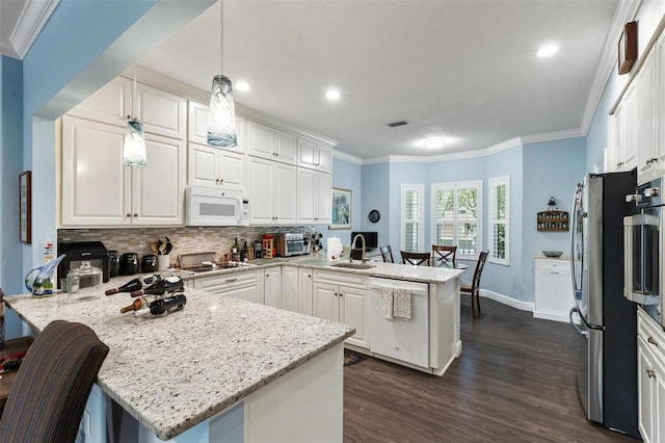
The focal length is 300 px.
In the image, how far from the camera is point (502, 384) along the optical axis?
267cm

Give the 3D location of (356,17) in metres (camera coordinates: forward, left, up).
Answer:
(2.06, -0.17, 1.38)

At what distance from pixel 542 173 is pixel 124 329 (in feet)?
18.5

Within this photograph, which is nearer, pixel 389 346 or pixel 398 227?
pixel 389 346

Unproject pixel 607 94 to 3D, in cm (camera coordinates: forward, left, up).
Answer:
(286, -258, 120)

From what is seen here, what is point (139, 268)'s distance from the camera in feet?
9.74

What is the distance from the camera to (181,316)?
1.51 meters

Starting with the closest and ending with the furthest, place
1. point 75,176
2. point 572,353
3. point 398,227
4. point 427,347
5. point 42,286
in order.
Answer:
1. point 42,286
2. point 75,176
3. point 427,347
4. point 572,353
5. point 398,227

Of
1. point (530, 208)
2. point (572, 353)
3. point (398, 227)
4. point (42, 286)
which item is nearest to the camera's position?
point (42, 286)

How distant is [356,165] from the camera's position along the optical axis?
6.59 m

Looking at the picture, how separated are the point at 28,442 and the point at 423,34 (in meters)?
2.90

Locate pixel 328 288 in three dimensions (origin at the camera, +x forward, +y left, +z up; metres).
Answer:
(3.43, 0.04, -0.76)

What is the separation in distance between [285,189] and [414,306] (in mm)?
2337

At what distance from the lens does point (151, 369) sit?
3.19ft

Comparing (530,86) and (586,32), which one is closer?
(586,32)

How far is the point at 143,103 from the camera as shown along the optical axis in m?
2.74

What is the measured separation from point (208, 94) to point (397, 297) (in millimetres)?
2844

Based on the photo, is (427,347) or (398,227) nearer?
(427,347)

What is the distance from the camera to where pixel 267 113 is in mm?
3869

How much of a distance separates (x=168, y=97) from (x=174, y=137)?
0.38 m

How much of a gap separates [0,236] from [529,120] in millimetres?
5602

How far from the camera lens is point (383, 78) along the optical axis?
9.64 ft

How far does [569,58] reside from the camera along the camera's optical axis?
2.58m
